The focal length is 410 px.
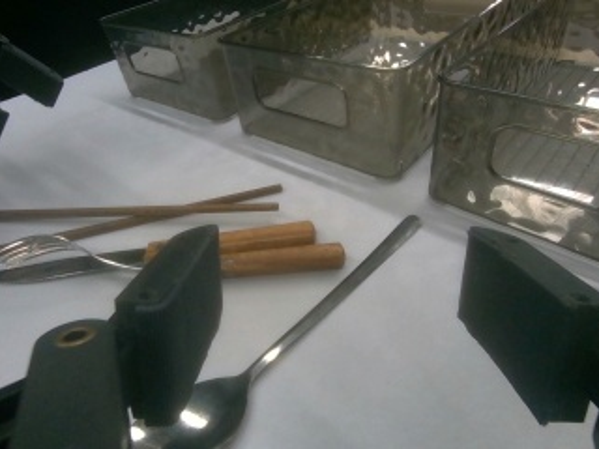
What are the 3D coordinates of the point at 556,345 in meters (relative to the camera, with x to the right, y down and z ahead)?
(0.042, 0.020, 0.066)

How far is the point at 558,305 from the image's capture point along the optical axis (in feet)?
0.216

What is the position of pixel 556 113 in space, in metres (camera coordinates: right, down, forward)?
(0.111, -0.048, 0.173)

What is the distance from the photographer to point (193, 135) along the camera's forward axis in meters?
0.355

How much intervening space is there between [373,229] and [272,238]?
60mm

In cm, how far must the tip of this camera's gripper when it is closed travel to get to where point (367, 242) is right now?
12.4

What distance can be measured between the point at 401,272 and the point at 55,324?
0.602ft

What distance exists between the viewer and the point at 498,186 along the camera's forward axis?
0.699 feet

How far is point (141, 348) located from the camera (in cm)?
6.7

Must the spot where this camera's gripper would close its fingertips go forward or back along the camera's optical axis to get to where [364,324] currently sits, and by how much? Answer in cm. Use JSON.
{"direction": "forward", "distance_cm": 8.0}

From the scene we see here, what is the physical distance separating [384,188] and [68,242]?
0.673 ft

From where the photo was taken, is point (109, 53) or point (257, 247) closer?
point (257, 247)

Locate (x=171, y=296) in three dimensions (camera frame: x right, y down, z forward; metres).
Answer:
(-0.022, 0.012, 0.070)

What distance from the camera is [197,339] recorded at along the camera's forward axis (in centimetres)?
8.2

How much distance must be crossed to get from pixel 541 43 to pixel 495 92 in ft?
0.609

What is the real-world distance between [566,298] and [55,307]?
23.9 cm

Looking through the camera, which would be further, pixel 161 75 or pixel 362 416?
pixel 161 75

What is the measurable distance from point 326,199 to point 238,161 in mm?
86

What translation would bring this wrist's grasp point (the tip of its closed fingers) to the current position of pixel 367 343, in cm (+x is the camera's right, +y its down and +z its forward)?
(2.1, 4.8, 7.2)

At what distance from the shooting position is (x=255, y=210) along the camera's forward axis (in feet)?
0.870

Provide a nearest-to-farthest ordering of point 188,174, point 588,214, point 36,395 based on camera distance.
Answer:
point 36,395 < point 588,214 < point 188,174

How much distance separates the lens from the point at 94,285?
0.761ft

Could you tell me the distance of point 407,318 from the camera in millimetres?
192

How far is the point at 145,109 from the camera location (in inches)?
16.12

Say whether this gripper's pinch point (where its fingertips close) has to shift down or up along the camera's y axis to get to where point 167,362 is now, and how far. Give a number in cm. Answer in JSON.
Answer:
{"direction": "down", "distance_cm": 1.7}

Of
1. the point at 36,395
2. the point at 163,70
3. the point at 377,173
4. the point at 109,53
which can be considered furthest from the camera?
the point at 109,53

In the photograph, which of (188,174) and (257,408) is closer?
(257,408)
